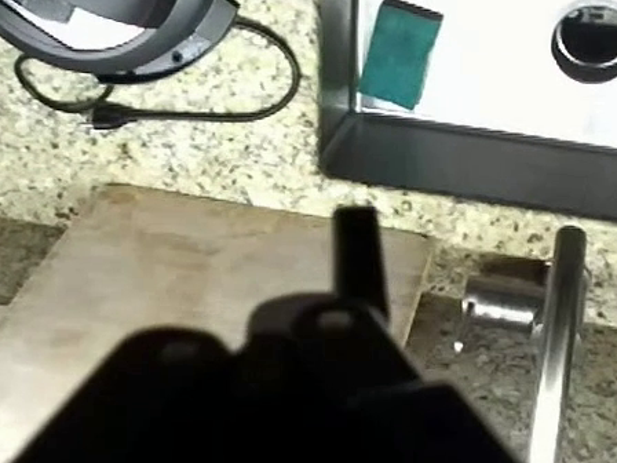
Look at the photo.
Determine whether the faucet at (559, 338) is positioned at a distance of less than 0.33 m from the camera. no
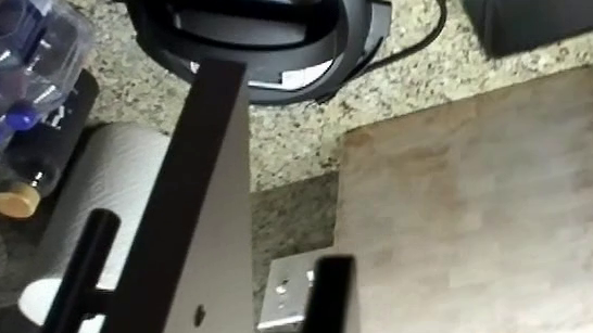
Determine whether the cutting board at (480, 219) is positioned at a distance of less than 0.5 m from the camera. no
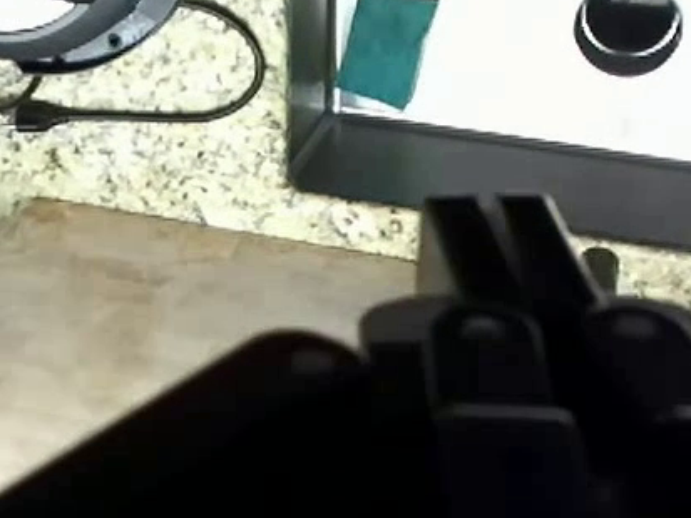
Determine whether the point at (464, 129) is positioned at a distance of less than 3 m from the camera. yes
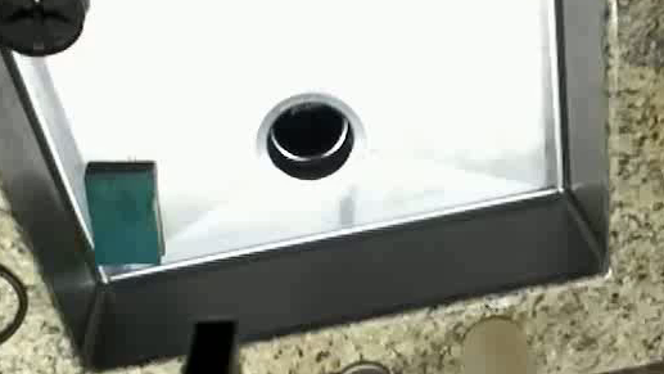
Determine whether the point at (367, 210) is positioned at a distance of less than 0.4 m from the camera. no
